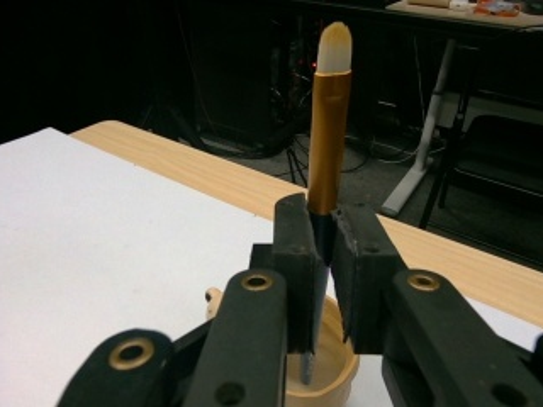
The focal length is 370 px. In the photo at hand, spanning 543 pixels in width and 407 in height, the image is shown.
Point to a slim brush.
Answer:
(328,128)

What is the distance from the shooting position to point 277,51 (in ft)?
5.479

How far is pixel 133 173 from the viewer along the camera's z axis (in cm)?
48.2

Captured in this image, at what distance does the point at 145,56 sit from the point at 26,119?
51.3 cm

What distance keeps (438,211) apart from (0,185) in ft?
4.673

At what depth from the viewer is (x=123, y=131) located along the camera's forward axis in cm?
62.5

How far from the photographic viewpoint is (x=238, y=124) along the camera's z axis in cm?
166.9

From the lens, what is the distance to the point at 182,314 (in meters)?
0.308

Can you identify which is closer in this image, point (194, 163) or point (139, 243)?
point (139, 243)

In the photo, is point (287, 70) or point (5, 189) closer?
point (5, 189)

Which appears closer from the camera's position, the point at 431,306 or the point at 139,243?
the point at 431,306

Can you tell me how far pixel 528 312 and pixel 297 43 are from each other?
174.5 centimetres

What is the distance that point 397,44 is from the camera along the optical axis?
1.637 m

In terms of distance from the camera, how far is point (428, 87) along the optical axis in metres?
1.625

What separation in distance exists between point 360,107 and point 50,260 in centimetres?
179.6

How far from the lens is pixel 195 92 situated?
5.275 ft

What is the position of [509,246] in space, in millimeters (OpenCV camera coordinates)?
(865, 157, 1292)

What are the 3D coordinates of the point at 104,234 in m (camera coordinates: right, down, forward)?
(-0.172, 0.032, 0.389)
